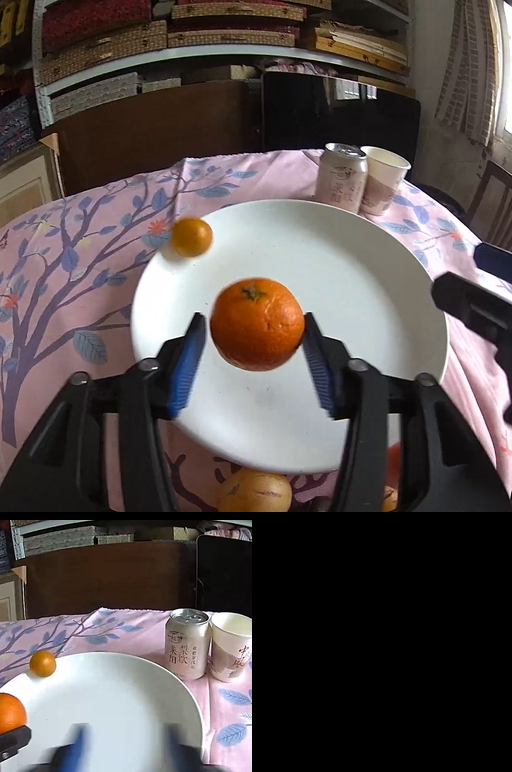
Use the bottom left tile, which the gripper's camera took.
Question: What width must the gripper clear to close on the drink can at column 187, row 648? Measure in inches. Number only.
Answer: 2.4

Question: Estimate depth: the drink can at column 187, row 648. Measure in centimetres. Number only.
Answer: 27.5

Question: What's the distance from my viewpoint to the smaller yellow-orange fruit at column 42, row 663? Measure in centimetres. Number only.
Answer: 27.7

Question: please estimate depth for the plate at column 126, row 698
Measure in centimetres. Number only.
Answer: 27.6

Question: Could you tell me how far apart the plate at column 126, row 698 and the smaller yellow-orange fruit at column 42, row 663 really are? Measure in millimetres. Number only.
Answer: 120

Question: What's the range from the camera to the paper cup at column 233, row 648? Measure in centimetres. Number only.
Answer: 25.8

